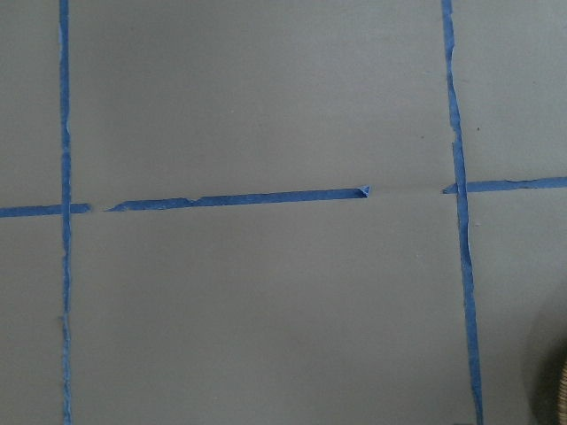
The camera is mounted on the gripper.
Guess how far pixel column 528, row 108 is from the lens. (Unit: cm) 40.3 cm
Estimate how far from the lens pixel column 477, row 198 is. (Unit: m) 0.398 m
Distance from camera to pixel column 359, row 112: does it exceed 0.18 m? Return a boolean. True
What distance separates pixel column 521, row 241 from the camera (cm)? 39.2 cm
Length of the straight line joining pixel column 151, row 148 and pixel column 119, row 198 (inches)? 2.4 in
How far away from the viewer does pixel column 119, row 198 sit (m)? 0.414 m
